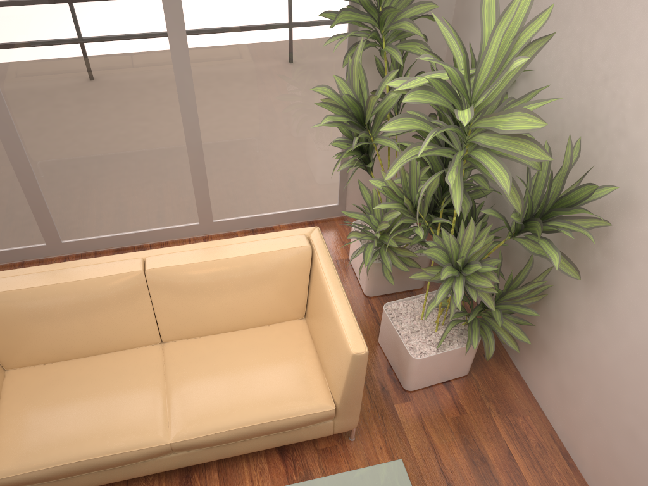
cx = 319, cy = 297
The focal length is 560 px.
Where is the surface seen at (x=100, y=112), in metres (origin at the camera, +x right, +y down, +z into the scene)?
(-1.27, -1.06, 3.22)

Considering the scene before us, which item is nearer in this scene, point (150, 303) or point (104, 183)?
point (150, 303)

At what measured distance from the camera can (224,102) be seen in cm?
336

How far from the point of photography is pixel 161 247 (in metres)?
3.95

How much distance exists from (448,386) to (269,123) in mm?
1954

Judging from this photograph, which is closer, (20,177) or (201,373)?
(201,373)

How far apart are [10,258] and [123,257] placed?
1554mm

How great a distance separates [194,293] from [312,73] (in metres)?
1.60

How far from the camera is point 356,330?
2.42 metres

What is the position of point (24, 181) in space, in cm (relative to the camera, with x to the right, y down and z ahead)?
(-179, -70, 340)

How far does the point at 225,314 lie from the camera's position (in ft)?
9.22

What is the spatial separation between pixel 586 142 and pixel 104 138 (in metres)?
2.62

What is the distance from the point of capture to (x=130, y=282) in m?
2.60

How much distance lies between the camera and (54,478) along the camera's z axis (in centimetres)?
242

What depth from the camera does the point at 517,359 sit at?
3266mm

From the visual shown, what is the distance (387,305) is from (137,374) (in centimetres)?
142

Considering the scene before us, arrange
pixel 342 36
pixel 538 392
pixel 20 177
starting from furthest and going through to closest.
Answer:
pixel 20 177
pixel 538 392
pixel 342 36

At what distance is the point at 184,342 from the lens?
2863 millimetres

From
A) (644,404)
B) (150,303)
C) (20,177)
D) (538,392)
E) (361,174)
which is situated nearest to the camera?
(644,404)

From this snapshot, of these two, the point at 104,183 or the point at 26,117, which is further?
the point at 104,183

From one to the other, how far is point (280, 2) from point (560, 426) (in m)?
2.73

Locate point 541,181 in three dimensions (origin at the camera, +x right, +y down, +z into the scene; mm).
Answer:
(884, -463, 2230)

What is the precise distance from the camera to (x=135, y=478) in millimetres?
2769
